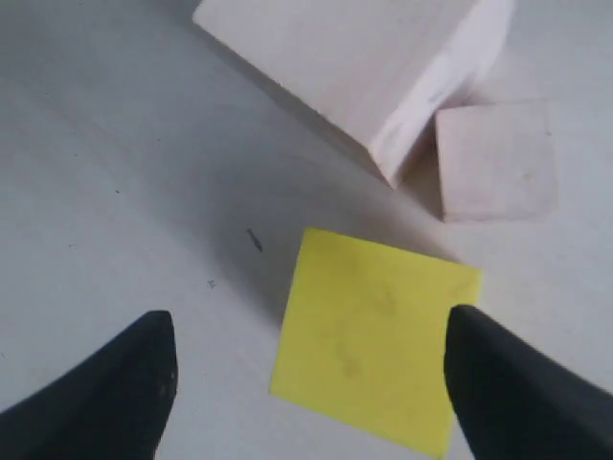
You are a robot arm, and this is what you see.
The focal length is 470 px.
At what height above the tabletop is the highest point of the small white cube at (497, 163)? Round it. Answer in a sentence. The top of the small white cube at (497, 163) is 4 cm above the tabletop.
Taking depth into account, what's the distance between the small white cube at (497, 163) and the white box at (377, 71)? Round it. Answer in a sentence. Measured point to point, the small white cube at (497, 163) and the white box at (377, 71) are 6 cm apart.
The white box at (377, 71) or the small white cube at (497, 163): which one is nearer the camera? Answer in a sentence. Measured from the camera, the closer of the white box at (377, 71) and the small white cube at (497, 163) is the white box.
